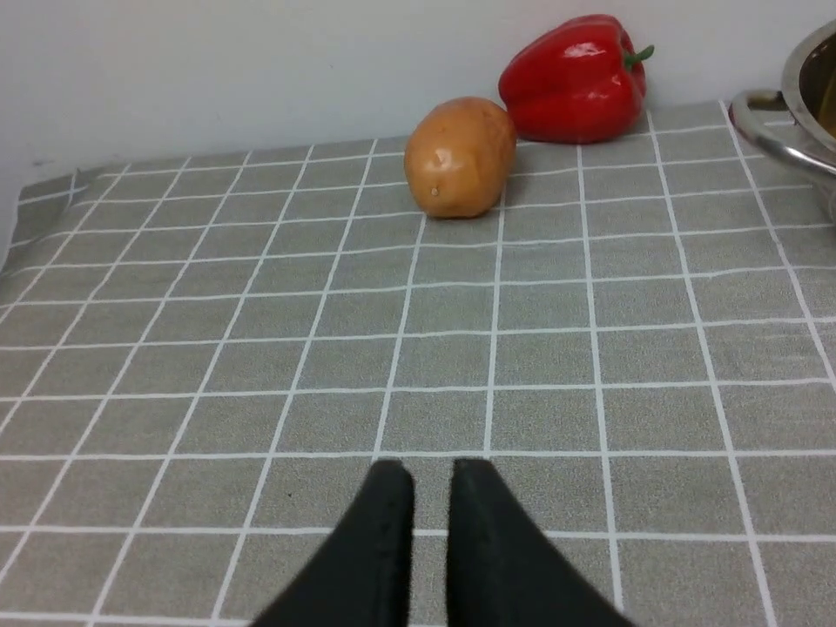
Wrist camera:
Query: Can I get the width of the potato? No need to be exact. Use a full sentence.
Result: The span of the potato from edge to edge is 6 centimeters.
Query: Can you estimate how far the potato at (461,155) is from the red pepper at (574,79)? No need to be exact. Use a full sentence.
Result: As the crow flies, the red pepper to the potato is 10 centimeters.
